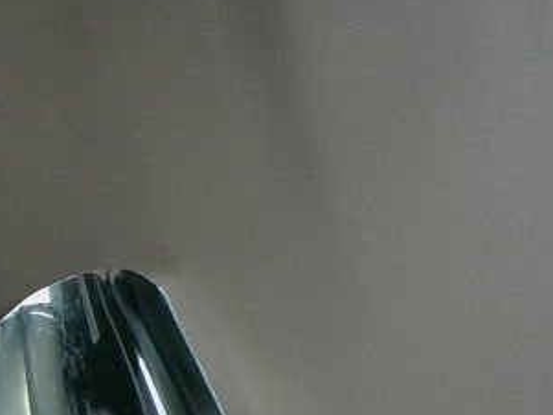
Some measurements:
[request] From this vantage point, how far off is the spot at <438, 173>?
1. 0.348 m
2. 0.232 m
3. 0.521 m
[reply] 1. 0.348 m
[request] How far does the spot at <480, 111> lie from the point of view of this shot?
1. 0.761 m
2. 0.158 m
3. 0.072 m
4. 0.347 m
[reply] 4. 0.347 m
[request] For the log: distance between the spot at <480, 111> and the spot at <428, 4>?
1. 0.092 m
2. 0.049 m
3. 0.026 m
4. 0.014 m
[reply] 2. 0.049 m
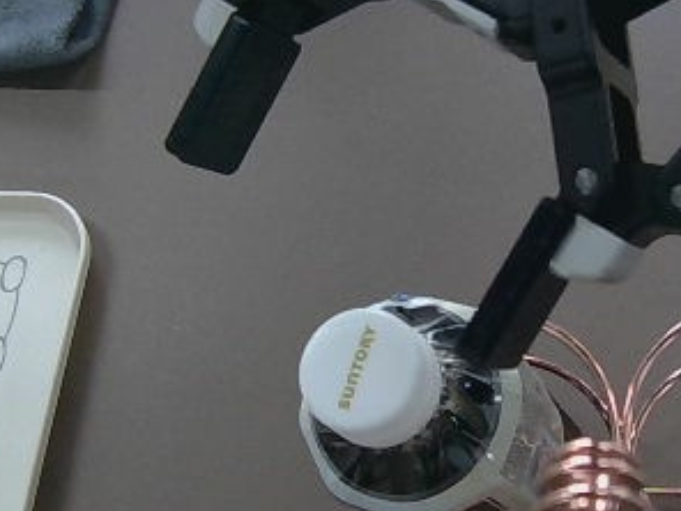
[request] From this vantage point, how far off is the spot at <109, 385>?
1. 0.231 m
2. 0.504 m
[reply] 2. 0.504 m
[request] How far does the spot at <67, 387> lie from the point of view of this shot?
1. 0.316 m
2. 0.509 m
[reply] 2. 0.509 m
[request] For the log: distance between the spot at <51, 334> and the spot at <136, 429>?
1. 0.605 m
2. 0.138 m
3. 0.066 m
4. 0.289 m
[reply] 3. 0.066 m
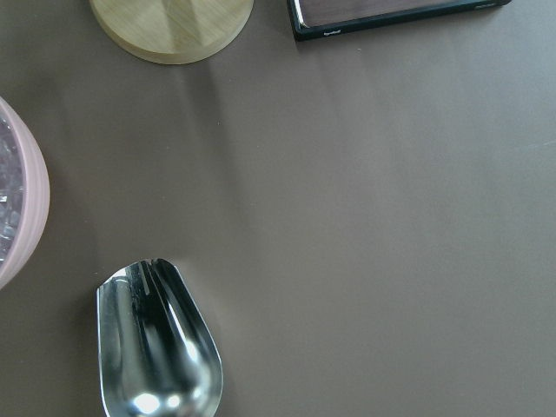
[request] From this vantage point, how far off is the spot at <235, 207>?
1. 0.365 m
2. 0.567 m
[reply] 1. 0.365 m
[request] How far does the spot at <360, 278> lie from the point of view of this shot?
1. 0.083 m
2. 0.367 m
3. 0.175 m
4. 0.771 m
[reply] 2. 0.367 m
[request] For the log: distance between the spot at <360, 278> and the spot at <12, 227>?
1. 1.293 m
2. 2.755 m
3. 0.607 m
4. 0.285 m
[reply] 4. 0.285 m
